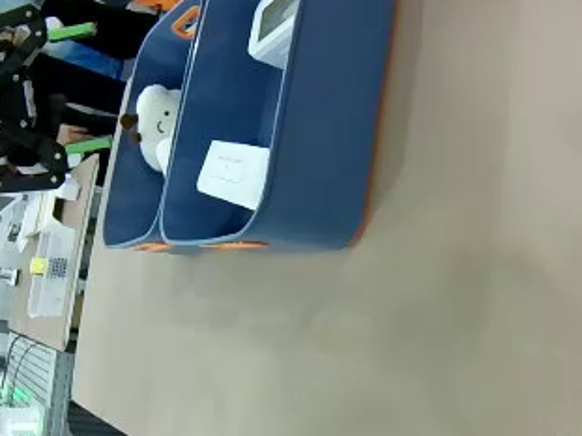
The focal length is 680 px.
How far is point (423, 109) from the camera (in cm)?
49.2
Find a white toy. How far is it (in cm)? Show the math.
Location: (156, 107)
Endpoints: (145, 162), (161, 87)
Size in the image = sqrt((161 - 145)**2 + (162 - 87)**2) = 77 px
True size ~ 9.3 cm
Distance from the camera = focal length * true size / size in the image = 680 * 9.3 / 77 = 82.1 cm
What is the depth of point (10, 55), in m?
0.46
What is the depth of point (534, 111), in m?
0.40
